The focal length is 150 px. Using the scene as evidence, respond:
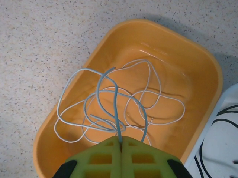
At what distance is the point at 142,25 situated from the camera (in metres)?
0.202

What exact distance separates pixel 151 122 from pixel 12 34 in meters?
0.316

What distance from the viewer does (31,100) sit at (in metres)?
0.256

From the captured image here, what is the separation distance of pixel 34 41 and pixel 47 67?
2.45 inches

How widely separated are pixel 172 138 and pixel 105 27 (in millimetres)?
226

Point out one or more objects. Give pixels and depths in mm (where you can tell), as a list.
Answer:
- pale whitish cable (127, 91)
- orange bin (208, 63): 187 mm

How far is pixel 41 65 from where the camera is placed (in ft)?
0.880

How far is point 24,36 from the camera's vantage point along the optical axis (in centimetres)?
28.4

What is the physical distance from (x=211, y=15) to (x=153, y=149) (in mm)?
299

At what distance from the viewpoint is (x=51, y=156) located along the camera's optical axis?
0.193m

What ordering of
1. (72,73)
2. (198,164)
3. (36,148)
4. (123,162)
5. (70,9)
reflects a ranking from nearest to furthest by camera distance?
1. (123,162)
2. (36,148)
3. (198,164)
4. (72,73)
5. (70,9)

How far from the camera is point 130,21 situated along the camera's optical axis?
0.199 m

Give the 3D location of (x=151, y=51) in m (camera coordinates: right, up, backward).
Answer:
(0.054, 0.066, -0.245)

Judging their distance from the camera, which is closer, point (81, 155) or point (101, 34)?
point (81, 155)

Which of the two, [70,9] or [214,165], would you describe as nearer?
[214,165]

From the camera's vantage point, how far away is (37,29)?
0.935 ft

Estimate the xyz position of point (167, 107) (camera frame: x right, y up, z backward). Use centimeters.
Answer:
(7.8, -2.7, -23.4)

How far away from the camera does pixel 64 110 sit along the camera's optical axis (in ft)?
0.652
